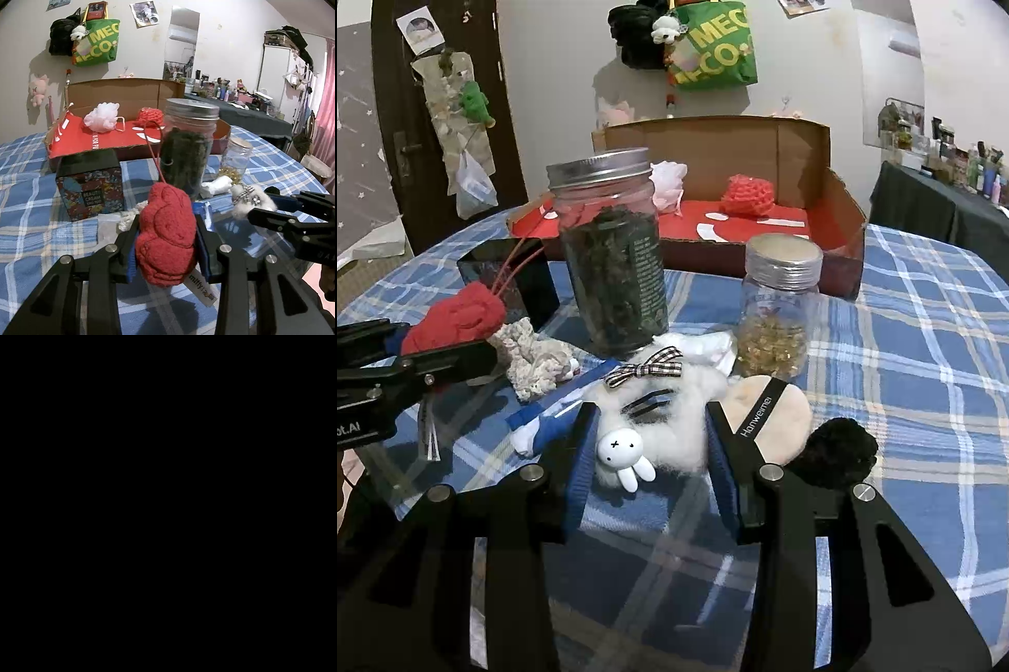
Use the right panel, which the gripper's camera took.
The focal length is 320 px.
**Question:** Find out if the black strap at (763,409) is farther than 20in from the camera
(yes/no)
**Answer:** no

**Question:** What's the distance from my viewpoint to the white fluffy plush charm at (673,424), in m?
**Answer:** 0.111

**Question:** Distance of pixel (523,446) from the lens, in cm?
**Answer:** 14.0

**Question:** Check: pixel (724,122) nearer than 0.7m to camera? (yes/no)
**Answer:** yes

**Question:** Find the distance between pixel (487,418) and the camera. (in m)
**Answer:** 0.170

